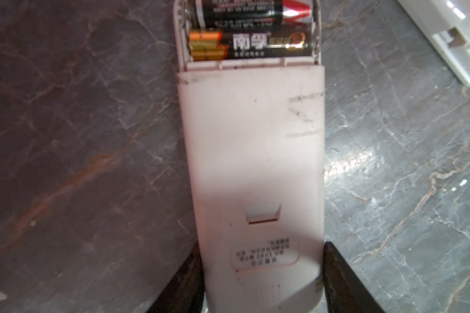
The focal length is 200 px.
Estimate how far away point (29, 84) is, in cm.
7.8
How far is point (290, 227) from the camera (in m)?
0.082
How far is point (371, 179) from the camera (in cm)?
10.1
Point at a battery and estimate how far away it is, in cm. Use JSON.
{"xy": [222, 11], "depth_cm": 6.9}
